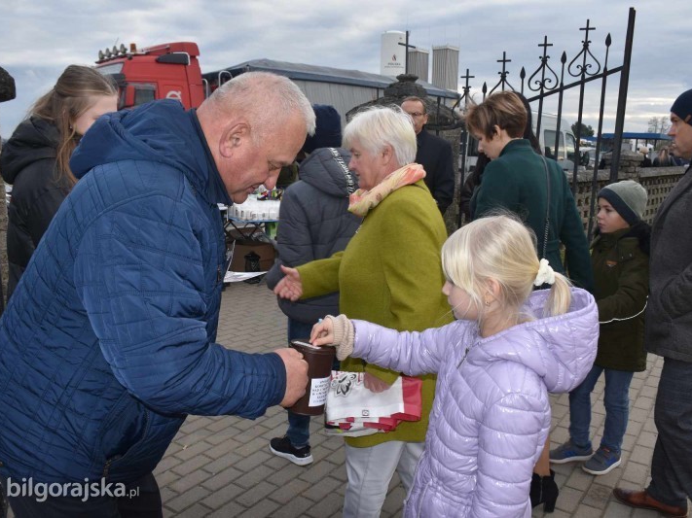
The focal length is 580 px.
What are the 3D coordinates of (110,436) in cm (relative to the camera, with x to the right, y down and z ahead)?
(-65, 49, 159)

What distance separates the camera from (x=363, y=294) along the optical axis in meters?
2.49

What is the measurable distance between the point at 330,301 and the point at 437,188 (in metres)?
2.82

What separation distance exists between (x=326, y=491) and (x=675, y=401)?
192cm

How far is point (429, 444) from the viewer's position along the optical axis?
80.3 inches

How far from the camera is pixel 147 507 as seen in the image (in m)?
2.17

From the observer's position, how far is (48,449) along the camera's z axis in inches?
61.7

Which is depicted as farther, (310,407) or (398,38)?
(398,38)

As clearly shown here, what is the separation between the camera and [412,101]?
5495 millimetres

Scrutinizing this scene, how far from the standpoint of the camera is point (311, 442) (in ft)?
12.9

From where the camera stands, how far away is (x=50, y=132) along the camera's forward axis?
2762 millimetres

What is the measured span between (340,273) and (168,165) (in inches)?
48.9

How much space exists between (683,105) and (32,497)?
10.6 feet

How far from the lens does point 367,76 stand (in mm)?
15902

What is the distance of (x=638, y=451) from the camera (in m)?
3.84

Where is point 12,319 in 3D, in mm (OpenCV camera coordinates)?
(-949, 171, 1621)

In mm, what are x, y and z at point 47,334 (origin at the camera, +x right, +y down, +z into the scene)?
(-797, 202, 1522)

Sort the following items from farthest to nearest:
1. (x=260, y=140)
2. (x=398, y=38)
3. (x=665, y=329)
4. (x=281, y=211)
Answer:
(x=398, y=38), (x=281, y=211), (x=665, y=329), (x=260, y=140)

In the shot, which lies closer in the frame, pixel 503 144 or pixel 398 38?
pixel 503 144

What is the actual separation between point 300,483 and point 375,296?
5.21ft

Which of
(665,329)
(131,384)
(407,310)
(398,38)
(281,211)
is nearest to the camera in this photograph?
(131,384)

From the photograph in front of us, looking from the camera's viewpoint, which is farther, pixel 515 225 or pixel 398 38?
pixel 398 38

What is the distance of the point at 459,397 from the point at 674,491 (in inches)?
76.2
